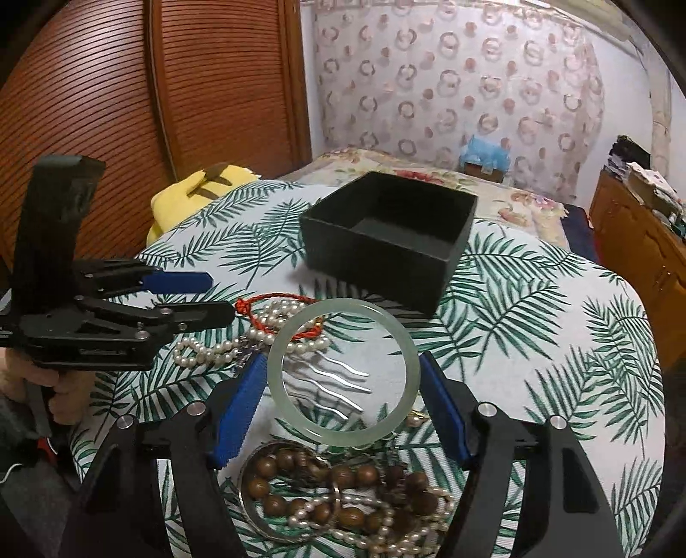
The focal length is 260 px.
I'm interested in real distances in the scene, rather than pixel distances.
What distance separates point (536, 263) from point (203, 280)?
1.090 feet

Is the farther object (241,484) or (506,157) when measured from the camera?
(506,157)

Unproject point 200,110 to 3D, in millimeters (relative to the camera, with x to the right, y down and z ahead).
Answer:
(-520, -660, 704)

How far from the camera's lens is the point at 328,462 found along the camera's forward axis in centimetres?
12.1

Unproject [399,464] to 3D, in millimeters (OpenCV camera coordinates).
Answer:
(32, 96, 120)

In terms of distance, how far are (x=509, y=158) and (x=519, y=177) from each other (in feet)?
0.554

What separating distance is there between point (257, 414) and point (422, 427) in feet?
0.342

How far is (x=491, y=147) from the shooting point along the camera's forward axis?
1506mm

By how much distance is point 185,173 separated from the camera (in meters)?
0.769

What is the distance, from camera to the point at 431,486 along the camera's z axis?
4.38 inches

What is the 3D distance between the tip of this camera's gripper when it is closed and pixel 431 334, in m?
0.088

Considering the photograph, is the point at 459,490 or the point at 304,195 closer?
the point at 459,490

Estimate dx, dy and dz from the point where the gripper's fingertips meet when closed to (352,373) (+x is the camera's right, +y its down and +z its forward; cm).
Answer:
(0.6, 1.9, 4.2)

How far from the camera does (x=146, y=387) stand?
0.528 feet

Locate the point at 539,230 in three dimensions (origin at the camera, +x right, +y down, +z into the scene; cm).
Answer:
(77.7, -23.2, 80.9)

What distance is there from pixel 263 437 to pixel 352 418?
0.187 feet

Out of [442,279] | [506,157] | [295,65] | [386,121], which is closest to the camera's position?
[442,279]

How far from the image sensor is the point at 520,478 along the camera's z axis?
0.332 feet

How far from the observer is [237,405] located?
0.257 ft

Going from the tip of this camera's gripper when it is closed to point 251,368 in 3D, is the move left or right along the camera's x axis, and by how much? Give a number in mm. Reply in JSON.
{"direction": "left", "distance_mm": 37}

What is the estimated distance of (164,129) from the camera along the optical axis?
2.008ft

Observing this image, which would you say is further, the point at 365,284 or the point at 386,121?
the point at 386,121

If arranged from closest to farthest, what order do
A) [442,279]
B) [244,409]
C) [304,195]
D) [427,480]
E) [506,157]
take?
1. [244,409]
2. [427,480]
3. [442,279]
4. [304,195]
5. [506,157]

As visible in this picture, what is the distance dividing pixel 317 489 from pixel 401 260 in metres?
0.156

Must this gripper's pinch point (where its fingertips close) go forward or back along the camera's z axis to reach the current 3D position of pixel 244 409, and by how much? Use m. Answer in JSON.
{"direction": "back", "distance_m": 0.047}

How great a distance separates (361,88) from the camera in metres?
1.650

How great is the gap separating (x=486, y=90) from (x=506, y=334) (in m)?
2.022
